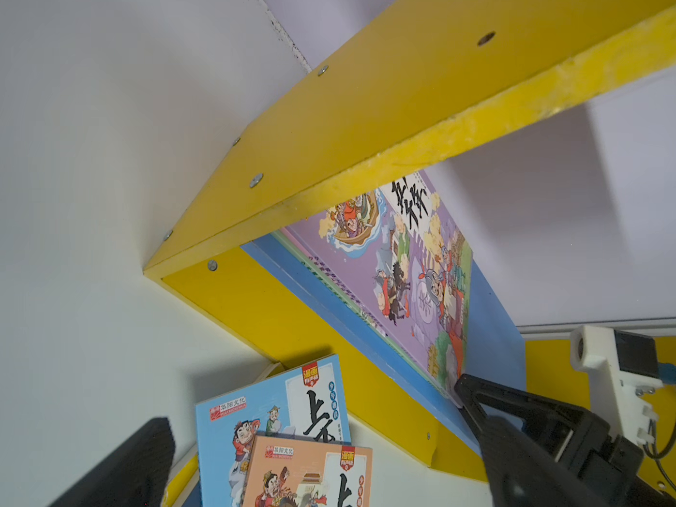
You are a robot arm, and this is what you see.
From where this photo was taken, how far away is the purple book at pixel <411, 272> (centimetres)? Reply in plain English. Depth: 27 centimeters.
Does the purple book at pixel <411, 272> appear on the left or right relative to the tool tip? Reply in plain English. Right, no doubt.
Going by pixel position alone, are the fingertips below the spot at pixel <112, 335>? Yes.
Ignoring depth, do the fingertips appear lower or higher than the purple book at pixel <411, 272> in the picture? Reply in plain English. In the picture, the fingertips appear lower than the purple book at pixel <411, 272>.
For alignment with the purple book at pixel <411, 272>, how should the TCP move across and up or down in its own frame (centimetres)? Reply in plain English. It's 7 centimeters to the right and 5 centimeters down.
